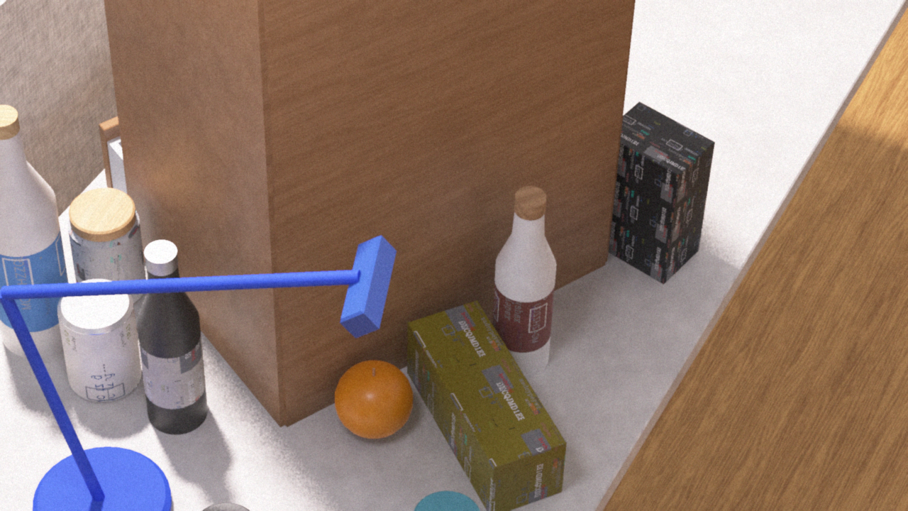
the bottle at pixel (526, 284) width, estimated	6 cm
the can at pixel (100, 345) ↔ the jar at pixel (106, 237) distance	13 cm
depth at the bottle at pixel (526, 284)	210 cm
